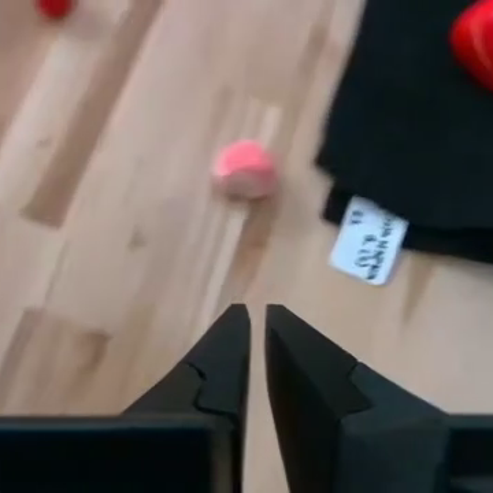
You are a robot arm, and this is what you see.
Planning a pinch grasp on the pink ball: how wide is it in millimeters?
32
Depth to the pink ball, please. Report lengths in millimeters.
221
